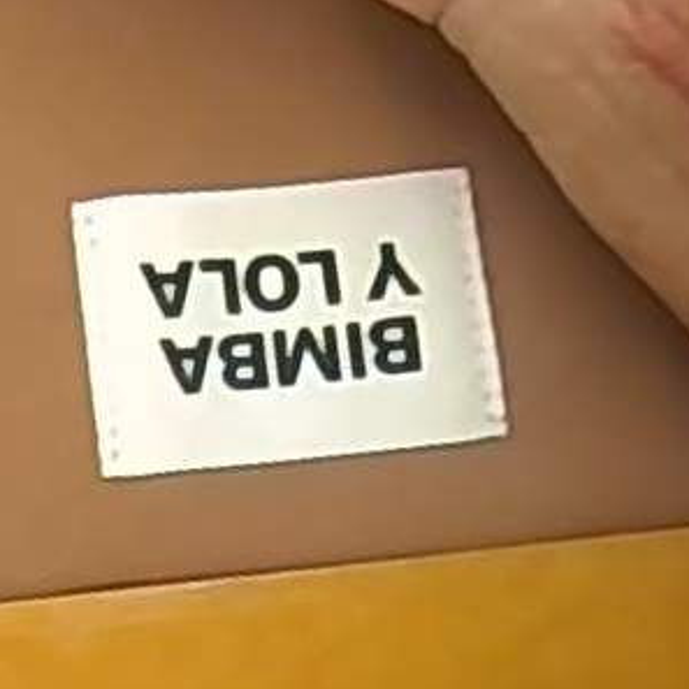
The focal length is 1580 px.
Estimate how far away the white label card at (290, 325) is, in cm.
23.0
